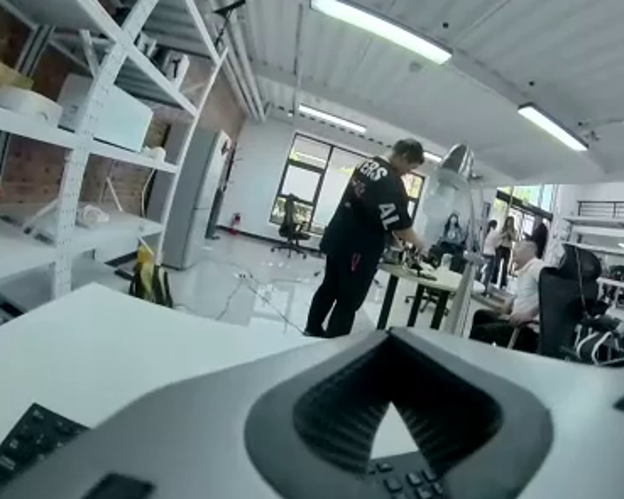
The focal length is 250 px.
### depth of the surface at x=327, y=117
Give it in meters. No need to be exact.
about 4.20 m

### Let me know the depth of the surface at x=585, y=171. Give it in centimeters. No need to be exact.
about 254 cm

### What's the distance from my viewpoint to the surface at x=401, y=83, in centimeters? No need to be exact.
about 281 cm

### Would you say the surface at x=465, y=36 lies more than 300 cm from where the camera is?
no

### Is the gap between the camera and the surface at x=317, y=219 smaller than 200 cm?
no

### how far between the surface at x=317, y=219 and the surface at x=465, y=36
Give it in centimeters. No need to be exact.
about 387 cm

